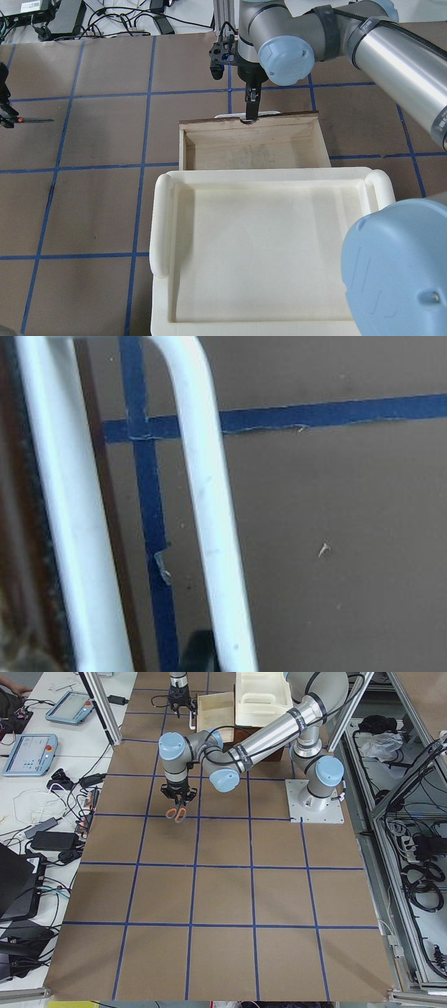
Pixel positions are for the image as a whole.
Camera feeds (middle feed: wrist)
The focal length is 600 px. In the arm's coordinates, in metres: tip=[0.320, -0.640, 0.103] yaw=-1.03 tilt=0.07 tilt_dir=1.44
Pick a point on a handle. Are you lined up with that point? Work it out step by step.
Handle: pixel (219, 537)
Spot straight below the gripper: (345, 556)
Error right in the image ≈ -0.027 m
Error up in the image ≈ 0.038 m
Image right, in the arm's axes = (cos(yaw), sin(yaw)) = (cos(-1.03), sin(-1.03)) = (0.515, -0.857)
Image up, in the arm's axes = (-sin(yaw), cos(yaw)) = (0.857, 0.515)
Move = error right · image right + error up · image up = -0.027 · (0.515, -0.857) + 0.038 · (0.857, 0.515) = (0.019, 0.043) m
New position = tip + move = (0.320, -0.640) + (0.019, 0.043) = (0.339, -0.597) m
Distance to move = √(0.019² + 0.043²) = 0.047 m
Lined up (within 0.02 m)? 0.047 ≥ 0.02, so no
